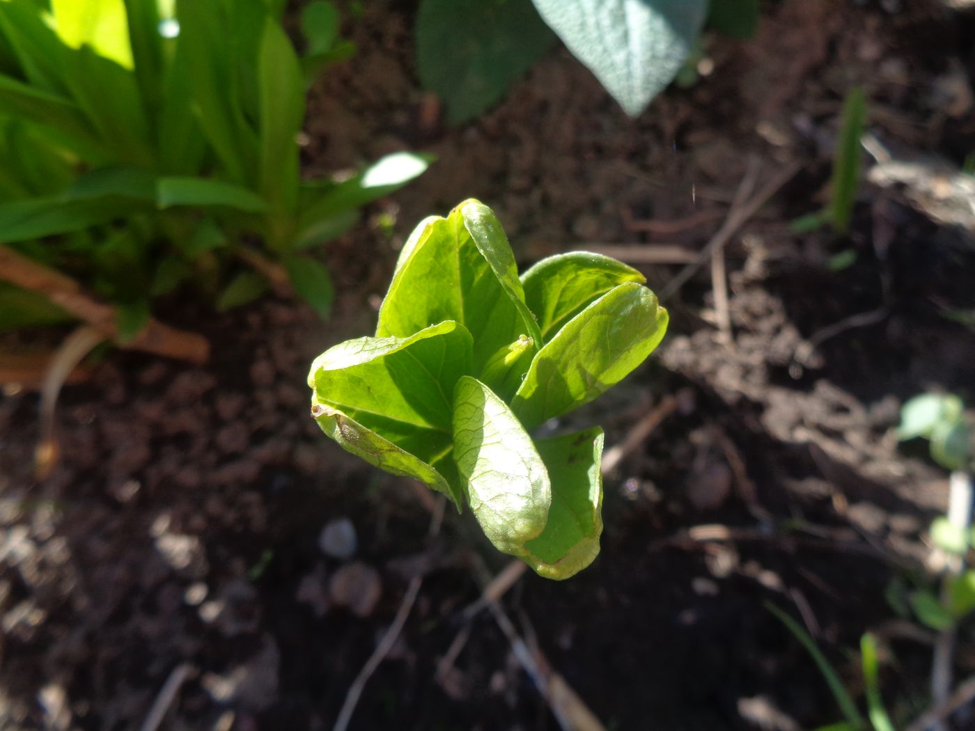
### What does the small plant sprout at (492,381) measure across (cm)?
6.0 centimetres

### Which one is more distant from the lens: the green leaf at (279,117) or the small plant sprout at (492,381)?
the green leaf

